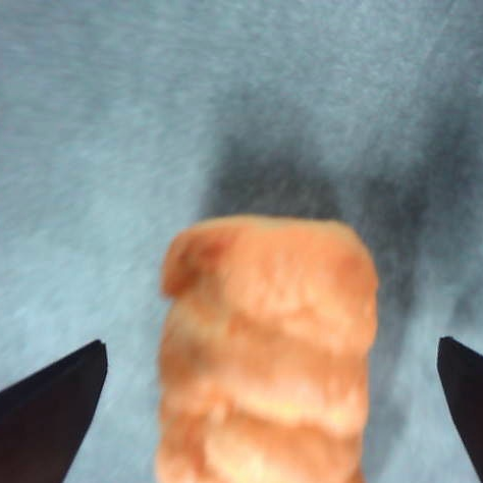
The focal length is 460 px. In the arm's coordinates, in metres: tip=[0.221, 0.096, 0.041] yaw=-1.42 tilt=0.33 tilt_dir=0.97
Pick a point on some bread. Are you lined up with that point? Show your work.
Bread: at (269, 357)
Going straight down, the gripper lands at: (275, 353)
Error right in the image: about 0.003 m
Error up in the image: about 0.008 m
Image right, in the arm's axes = (cos(yaw), sin(yaw)) = (cos(-1.42), sin(-1.42)) = (0.150, -0.989)
Image up, in the arm's axes = (-sin(yaw), cos(yaw)) = (0.989, 0.150)
Move = error right * image right + error up * image up = 0.003 * (0.150, -0.989) + 0.008 * (0.989, 0.150) = (0.008, -0.002) m
Target = tip + move = (0.221, 0.096) + (0.008, -0.002) = (0.229, 0.094) m
Length of the move = sqrt(0.008^2 + (-0.002)^2) = 0.008 m
Lined up (within 0.02 m)? 0.008 < 0.02, so yes
